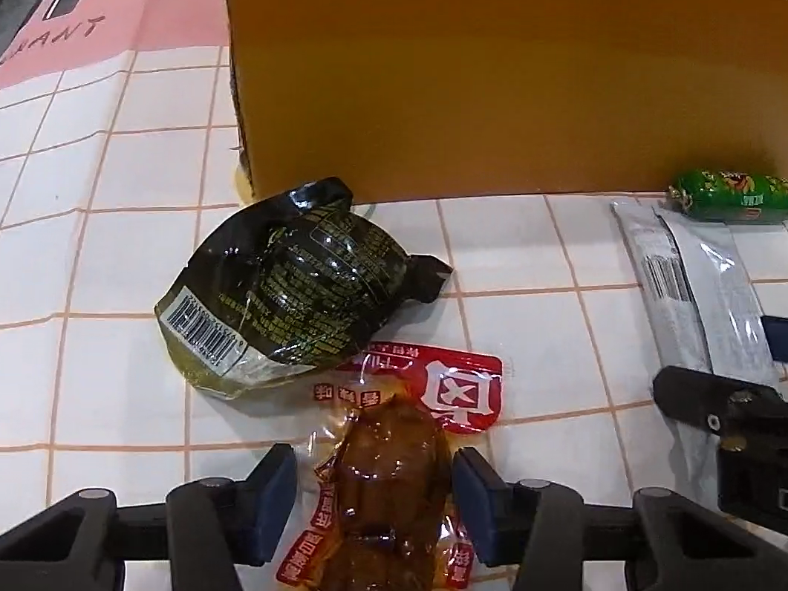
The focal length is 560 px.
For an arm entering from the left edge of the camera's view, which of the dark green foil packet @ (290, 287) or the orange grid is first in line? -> The orange grid
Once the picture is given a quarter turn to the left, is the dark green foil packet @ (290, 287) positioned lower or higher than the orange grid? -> Higher
